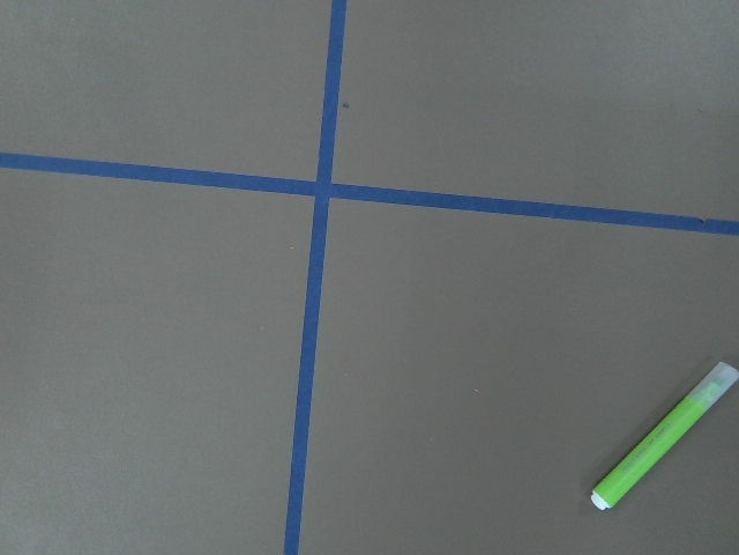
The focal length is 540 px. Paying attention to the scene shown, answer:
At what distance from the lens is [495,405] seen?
14.83 inches

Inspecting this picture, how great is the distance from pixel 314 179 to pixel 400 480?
218 millimetres

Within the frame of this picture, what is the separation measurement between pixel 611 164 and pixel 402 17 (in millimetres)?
178

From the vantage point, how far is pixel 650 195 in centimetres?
37.7

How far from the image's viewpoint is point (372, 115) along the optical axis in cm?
37.1

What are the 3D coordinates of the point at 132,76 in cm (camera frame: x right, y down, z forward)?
(-16.3, -13.9, 36.7)

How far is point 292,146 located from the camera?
1.215 ft

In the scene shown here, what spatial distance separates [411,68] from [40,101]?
255 millimetres

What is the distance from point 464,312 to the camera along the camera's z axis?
375 millimetres

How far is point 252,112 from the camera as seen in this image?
36.9 centimetres

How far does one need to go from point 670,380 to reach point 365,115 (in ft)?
0.935

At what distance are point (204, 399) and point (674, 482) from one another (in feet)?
1.108

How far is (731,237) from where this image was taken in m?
0.379

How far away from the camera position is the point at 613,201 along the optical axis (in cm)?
37.7

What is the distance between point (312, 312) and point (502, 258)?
138 millimetres

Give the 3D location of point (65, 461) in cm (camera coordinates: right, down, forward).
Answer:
(-21.1, 12.6, 37.0)

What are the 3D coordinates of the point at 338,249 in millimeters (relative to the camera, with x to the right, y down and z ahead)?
(-21, -21, 372)

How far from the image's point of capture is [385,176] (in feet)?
1.221
